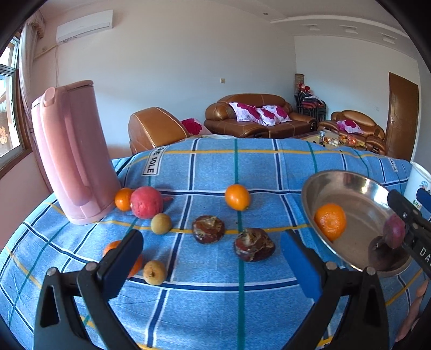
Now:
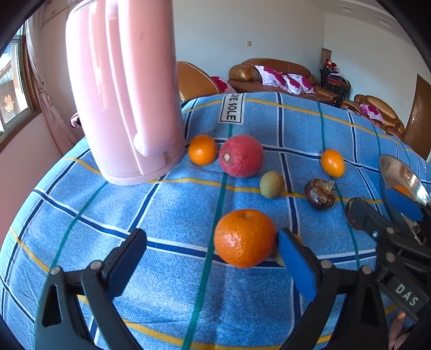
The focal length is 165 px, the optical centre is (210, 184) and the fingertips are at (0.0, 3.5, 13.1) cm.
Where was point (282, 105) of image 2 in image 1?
[195, 151]
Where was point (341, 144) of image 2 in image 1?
[260, 175]
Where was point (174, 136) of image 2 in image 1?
[84, 195]
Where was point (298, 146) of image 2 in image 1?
[208, 186]
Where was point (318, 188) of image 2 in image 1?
[198, 224]
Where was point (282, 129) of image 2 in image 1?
[193, 174]
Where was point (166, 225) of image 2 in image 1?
[91, 250]
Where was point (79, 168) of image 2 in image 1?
[52, 210]
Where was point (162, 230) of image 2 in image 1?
[89, 253]
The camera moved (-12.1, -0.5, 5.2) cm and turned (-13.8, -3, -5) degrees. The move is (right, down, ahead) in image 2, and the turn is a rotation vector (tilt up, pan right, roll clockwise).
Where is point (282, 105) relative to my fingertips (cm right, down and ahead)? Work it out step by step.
In image 1: (195, 151)
Lens distortion: too large to triangulate
Estimated depth ≈ 22.8 cm
Right of the camera ≈ 11.6 cm
Down from the camera ≈ -12.8 cm
Offset = (right, down, depth) - fingertips = (11.6, -12.8, 22.8) - (0.0, 3.5, 13.1) = (11.6, -16.3, 9.7) cm
Would the fingertips close on that exact spot? no
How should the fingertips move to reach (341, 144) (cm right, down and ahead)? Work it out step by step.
In image 1: (260, 175)
Lens distortion: too large to triangulate
Estimated depth ≈ 21.3 cm
Right of the camera ≈ 22.6 cm
Down from the camera ≈ -6.9 cm
Offset = (right, down, depth) - fingertips = (22.6, -6.9, 21.3) - (0.0, 3.5, 13.1) = (22.6, -10.4, 8.2) cm
Would the fingertips close on that exact spot? no
